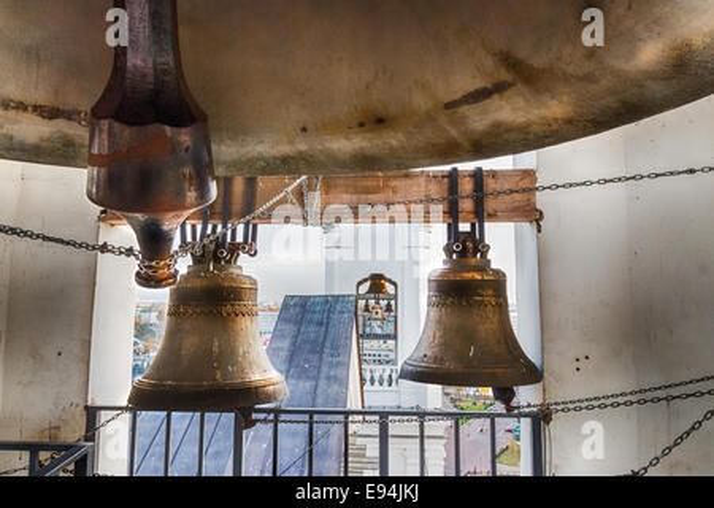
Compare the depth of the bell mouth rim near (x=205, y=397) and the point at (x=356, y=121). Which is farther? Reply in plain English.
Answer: In this photo, of the bell mouth rim near (x=205, y=397) and the point at (x=356, y=121), the more distant one is the bell mouth rim near (x=205, y=397).
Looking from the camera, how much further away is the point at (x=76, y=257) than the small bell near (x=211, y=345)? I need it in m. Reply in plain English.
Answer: The distance from the camera to the point at (x=76, y=257) exceeds that to the small bell near (x=211, y=345) by 1.53 m.
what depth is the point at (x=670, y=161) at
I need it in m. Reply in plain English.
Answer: From the viewpoint of this photo, the point at (x=670, y=161) is 4.13 m away.
